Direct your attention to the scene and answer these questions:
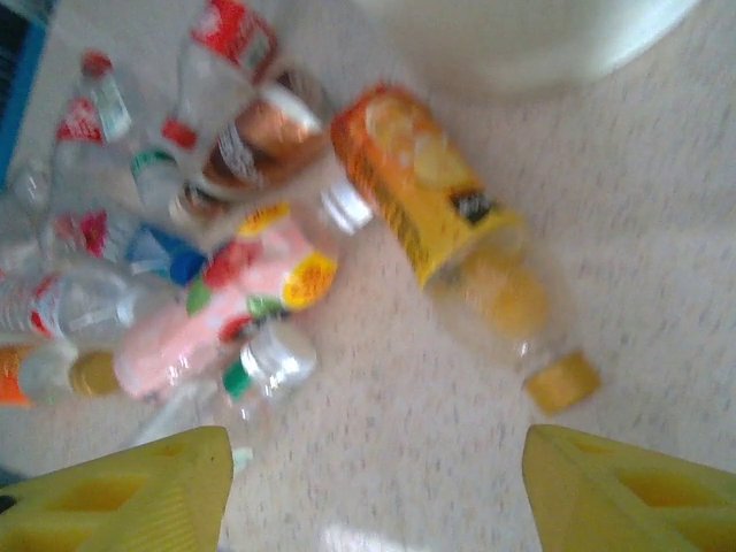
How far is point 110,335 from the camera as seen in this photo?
38.3 centimetres

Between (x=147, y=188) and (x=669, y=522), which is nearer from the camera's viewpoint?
(x=669, y=522)

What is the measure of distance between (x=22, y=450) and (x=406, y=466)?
0.427 m

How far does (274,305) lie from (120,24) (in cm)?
53.0

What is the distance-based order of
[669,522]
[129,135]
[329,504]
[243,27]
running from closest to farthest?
1. [669,522]
2. [329,504]
3. [243,27]
4. [129,135]

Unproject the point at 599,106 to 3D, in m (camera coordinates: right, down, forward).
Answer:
(0.130, -0.099, 0.253)

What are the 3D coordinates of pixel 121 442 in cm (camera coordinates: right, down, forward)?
(-21.3, 13.9, 38.3)

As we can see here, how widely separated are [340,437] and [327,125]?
0.207m

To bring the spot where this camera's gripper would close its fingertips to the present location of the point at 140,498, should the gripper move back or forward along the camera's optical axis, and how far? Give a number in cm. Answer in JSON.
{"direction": "back", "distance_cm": 3.0}

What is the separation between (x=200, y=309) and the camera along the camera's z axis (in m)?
0.279

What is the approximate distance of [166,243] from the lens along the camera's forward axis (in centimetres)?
36.8

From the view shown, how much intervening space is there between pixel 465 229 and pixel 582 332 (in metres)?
0.085

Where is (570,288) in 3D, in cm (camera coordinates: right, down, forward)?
(10.7, 0.4, 23.8)

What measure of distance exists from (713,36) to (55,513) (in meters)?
0.323

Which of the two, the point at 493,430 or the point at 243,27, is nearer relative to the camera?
the point at 493,430

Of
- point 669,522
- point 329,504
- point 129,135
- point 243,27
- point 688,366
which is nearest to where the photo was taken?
point 669,522

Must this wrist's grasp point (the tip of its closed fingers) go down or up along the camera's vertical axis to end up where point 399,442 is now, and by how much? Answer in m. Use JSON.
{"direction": "down", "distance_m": 0.060}

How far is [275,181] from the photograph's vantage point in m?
0.339

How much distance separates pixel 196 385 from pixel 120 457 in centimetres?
22.9

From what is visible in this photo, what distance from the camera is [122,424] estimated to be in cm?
38.7

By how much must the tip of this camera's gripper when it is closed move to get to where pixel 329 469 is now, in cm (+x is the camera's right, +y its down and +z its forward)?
(-2.7, 8.4, 18.8)

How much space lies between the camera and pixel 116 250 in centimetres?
35.6

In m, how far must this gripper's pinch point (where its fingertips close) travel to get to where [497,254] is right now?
0.138

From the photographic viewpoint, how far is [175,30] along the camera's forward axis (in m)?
0.502

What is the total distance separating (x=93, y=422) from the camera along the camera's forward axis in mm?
408

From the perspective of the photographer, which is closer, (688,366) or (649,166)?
(688,366)

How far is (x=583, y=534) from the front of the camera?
69 mm
